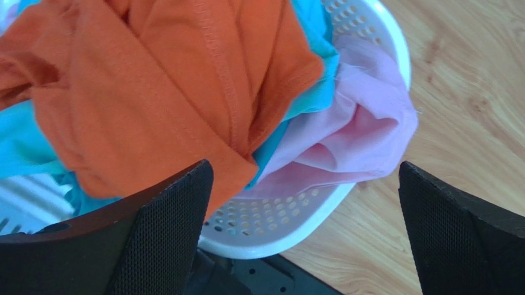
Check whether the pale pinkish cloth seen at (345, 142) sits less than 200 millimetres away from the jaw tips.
Yes.

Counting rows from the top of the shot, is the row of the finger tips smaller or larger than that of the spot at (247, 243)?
Smaller.

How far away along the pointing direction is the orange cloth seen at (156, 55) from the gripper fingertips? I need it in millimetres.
59 millimetres.

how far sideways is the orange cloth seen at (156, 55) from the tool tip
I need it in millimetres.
80 millimetres to the left.

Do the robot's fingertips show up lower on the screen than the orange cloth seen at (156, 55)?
Yes.

